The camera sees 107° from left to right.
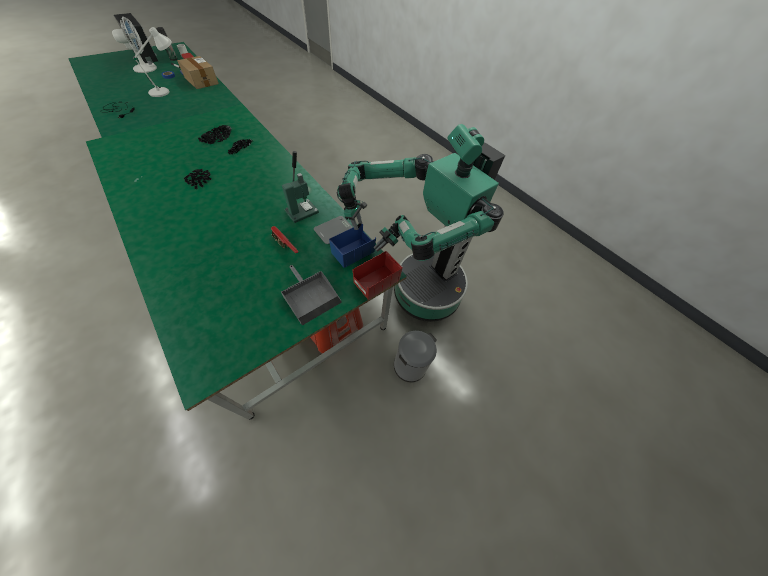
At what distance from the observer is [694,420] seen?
6.720ft

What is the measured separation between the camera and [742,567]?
1.614 metres

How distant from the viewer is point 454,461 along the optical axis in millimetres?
1813

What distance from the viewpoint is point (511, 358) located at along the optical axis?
222.2cm

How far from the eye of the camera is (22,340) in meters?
2.062

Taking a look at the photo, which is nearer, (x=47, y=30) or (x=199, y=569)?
(x=199, y=569)

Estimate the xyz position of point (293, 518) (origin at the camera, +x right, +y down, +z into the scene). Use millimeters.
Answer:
(-514, 1309, 1609)

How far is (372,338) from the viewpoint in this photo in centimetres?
224.2

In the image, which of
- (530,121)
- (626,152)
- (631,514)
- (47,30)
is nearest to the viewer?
(631,514)

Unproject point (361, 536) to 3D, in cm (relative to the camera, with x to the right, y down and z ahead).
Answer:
(-12.6, 139.0, 158.4)

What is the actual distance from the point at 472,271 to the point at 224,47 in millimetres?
6247

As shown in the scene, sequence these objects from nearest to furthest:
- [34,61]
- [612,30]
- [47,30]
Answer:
[612,30] → [34,61] → [47,30]

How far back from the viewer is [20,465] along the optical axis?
1.663m

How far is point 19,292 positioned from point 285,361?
225.5 centimetres

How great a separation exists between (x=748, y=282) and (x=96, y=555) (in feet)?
14.865

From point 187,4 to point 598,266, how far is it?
976.0 centimetres

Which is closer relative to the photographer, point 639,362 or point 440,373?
point 440,373

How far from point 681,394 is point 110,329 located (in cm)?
435.9

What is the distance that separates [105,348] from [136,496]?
1.071 metres

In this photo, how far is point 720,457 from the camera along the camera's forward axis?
192.4cm

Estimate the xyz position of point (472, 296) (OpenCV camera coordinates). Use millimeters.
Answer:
(788, 76, 2522)

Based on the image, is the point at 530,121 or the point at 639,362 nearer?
the point at 639,362

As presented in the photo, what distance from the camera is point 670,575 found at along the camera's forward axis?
62.03 inches
